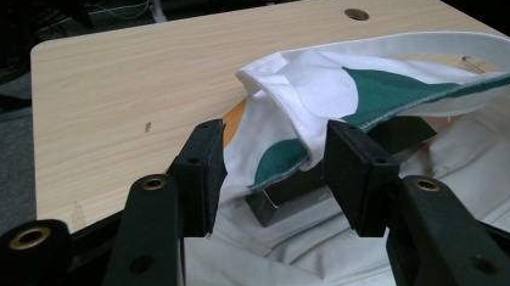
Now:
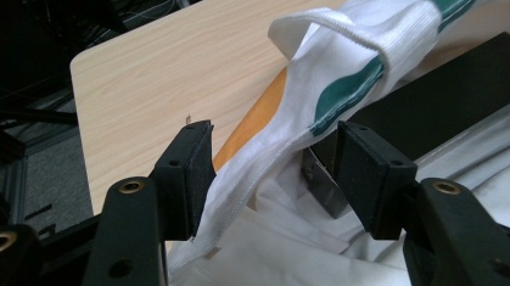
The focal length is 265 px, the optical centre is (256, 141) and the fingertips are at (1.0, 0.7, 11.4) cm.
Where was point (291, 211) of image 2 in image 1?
[227, 218]
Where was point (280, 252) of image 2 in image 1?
[214, 250]
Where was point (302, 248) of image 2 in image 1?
[233, 250]
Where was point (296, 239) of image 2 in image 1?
[229, 242]
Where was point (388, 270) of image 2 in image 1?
[296, 271]
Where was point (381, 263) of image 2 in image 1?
[292, 265]
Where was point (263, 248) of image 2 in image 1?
[200, 246]
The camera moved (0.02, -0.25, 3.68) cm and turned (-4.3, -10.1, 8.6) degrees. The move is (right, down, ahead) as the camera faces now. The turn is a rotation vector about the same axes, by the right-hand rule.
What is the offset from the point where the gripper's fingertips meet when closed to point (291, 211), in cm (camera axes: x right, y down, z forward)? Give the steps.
In image 1: (227, 218)
Lens distortion: small
Corrected for the turn = (227, 218) rotated by (4.3, 10.1, -8.6) degrees = (284, 197)
Disparity in y = 197 - 211 = -14 px
Pixels from centre = 197 - 141 = 56 px
Depth = (focal length * move down - pixels from centre * move ahead) / disparity = (265 * (-0.25) - 56 * 3.68) / (-14) = (-66.25 - 206.08) / (-14) = -272.33 / (-14) = 19.5 cm
Right of the camera = (x - centre x) * depth / focal length = (291 - 256) * 19.5 / 265 = 2.6 cm
Down from the camera = (y - centre y) * depth / focal length = (211 - 141) * 19.5 / 265 = 5.2 cm
From the fingertips = (right, down, depth) - fingertips = (2.6, 5.2, 19.5) - (1.0, 0.7, 11.4) = (1.6, 4.5, 8.1) cm
Between the fingers? no
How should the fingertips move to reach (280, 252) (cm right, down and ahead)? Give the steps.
In image 1: (214, 250)
Lens distortion: small
Corrected for the turn = (214, 250) rotated by (4.3, 10.1, -8.6) degrees = (276, 228)
Disparity in y = 228 - 252 = -24 px
Pixels from centre = 228 - 141 = 87 px
Depth = (focal length * move down - pixels from centre * move ahead) / disparity = (265 * (-0.25) - 87 * 3.68) / (-24) = (-66.25 - 320.16) / (-24) = -386.41 / (-24) = 16.1 cm
Right of the camera = (x - centre x) * depth / focal length = (280 - 256) * 16.1 / 265 = 1.5 cm
Down from the camera = (y - centre y) * depth / focal length = (252 - 141) * 16.1 / 265 = 6.7 cm
From the fingertips = (right, down, depth) - fingertips = (1.5, 6.7, 16.1) - (1.0, 0.7, 11.4) = (0.5, 6.0, 4.7) cm
Between the fingers? no
